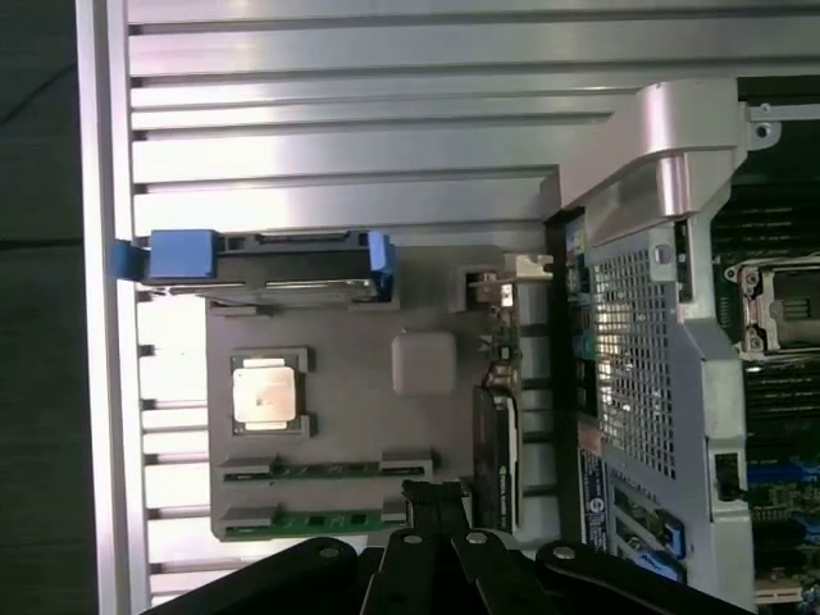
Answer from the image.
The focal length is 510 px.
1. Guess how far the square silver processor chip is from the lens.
around 35.0 centimetres
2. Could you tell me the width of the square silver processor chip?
around 4.3 centimetres
